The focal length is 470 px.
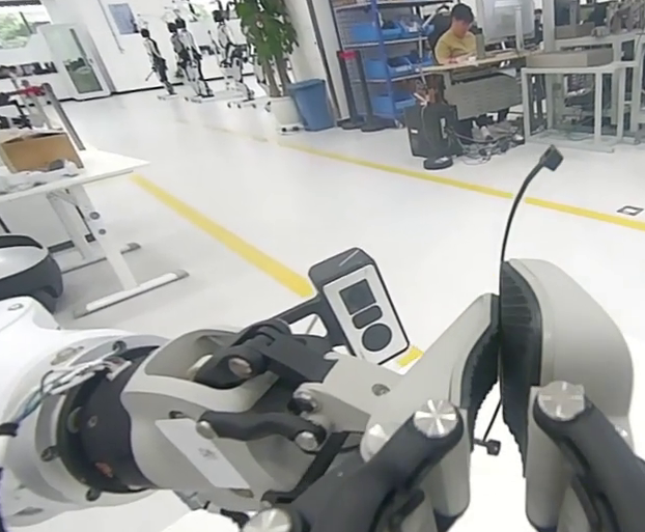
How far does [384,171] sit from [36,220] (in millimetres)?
2098

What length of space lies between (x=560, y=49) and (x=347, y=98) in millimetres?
2392

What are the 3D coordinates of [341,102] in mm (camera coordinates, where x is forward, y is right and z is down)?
(5350, 270, -1766)

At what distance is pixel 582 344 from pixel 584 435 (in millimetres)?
22

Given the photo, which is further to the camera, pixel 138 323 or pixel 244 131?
pixel 244 131

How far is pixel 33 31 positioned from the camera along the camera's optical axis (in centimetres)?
704.4

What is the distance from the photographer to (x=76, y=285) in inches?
119.28

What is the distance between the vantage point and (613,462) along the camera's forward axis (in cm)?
6.2

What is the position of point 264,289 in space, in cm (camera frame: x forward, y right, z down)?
(247.7, -23.3, 12.1)

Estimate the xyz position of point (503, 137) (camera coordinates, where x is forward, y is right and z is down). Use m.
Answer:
(3.673, 1.485, -1.091)

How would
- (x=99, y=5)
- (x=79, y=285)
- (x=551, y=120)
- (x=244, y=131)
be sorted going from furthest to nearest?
1. (x=99, y=5)
2. (x=244, y=131)
3. (x=551, y=120)
4. (x=79, y=285)

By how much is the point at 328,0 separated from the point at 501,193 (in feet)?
10.370

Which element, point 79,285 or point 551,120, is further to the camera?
point 551,120

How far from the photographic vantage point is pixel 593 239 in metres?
2.052

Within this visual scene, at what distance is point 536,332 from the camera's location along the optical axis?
3.53 inches

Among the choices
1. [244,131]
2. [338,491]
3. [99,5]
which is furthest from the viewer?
[99,5]

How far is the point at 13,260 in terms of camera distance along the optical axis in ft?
8.922

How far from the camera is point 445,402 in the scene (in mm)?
82

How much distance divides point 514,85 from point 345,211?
1966 millimetres

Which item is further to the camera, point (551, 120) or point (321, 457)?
point (551, 120)

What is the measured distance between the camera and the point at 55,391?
227 millimetres

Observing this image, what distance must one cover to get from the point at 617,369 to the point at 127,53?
7.961 m

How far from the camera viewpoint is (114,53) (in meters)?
7.197
